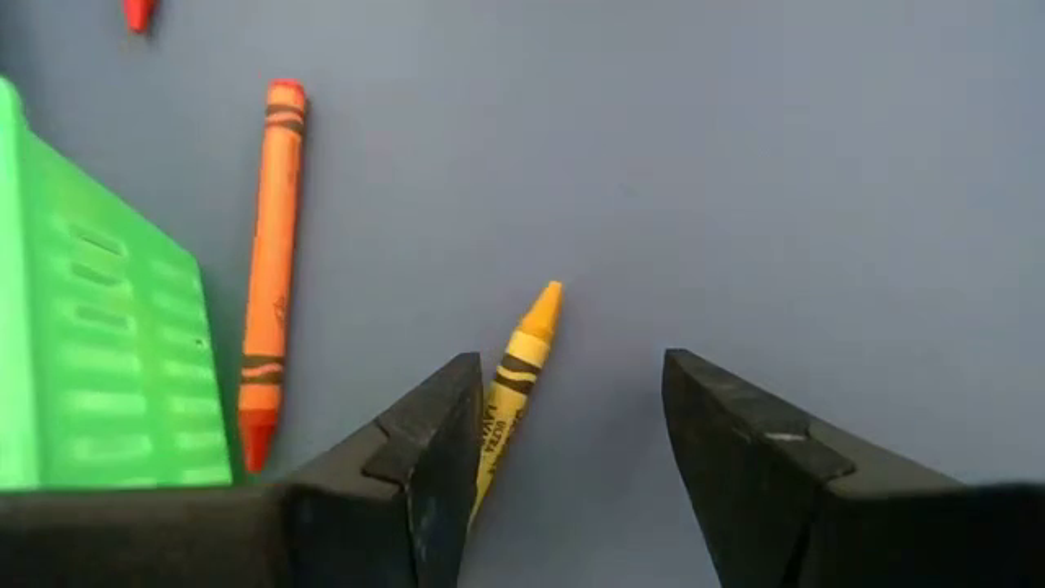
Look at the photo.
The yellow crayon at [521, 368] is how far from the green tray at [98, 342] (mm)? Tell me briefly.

distance from the green tray at [98, 342] to the yellow crayon at [521, 368] is roughly 76 millimeters

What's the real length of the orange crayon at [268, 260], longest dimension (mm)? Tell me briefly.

The physical length of the orange crayon at [268, 260] comes to roughly 93 millimeters.

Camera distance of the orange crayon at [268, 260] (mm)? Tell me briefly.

The depth of the orange crayon at [268, 260] is 124 millimeters.

